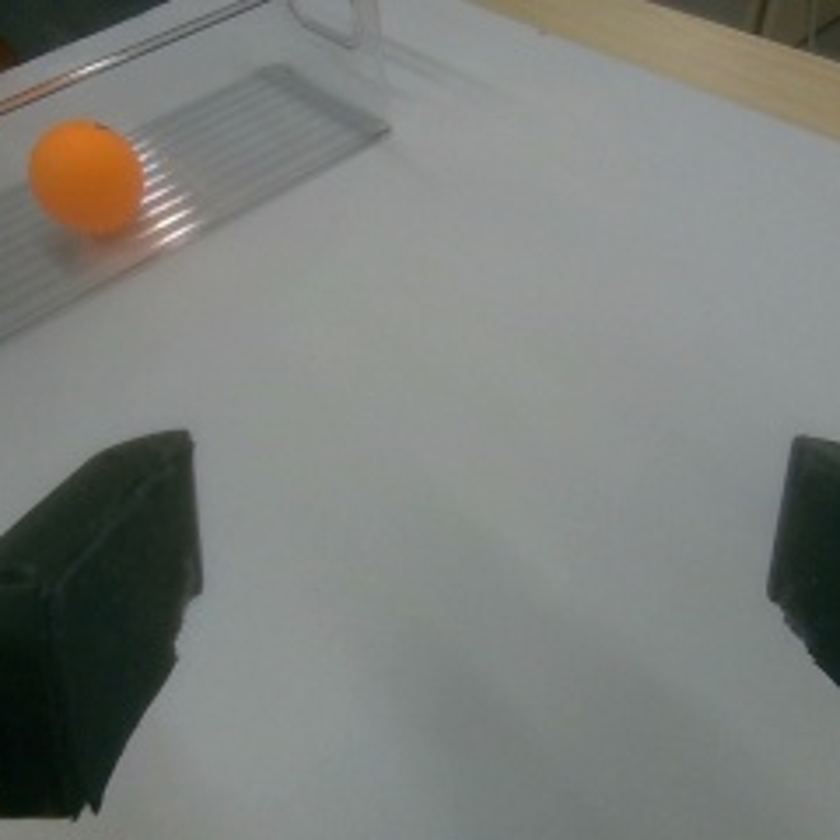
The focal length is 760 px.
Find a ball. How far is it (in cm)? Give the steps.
Position in the image: (85, 173)
Edges: (85, 120), (85, 236)
Size in the image = 236 − 120 = 116 px
Real size ≈ 4.1 cm
Distance = focal length × real size ÷ size in the image = 760 × 4.1 ÷ 116 = 26.9 cm
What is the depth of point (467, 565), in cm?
19.9
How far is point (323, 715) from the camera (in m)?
0.18
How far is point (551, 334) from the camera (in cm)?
24.7
